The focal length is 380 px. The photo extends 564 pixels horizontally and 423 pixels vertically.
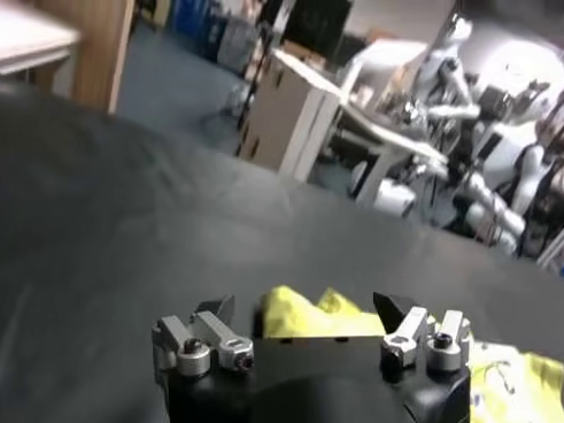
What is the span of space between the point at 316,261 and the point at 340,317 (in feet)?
0.42

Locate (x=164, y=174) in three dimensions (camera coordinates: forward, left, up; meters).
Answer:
(0.472, 0.145, 0.046)

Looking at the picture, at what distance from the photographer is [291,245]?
17.59 inches

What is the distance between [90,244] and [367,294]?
283mm

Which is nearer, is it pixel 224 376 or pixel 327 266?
pixel 224 376

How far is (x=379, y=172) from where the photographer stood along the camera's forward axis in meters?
1.62

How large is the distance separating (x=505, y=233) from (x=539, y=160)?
0.42 meters

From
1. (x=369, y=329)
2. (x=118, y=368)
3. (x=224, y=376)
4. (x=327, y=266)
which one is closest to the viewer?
(x=224, y=376)

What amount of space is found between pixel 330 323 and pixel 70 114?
43.8 cm

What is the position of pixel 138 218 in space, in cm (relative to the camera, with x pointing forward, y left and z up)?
(36.9, 13.9, -0.7)

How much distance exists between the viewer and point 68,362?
22.0cm

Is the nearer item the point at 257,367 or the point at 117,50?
the point at 257,367

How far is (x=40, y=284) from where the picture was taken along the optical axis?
257mm

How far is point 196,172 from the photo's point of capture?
51.3 cm

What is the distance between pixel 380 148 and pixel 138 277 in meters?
1.31

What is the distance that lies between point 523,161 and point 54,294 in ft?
7.18

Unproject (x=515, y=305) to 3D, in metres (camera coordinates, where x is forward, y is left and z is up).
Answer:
(0.583, -0.369, -0.148)

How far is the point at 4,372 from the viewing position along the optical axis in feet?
0.66

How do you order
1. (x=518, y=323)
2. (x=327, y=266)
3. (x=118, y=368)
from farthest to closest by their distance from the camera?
(x=518, y=323)
(x=327, y=266)
(x=118, y=368)

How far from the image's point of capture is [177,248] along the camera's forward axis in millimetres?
354

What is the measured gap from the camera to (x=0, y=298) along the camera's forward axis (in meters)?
0.24

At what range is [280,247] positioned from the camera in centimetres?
43.4

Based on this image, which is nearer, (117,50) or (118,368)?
(118,368)
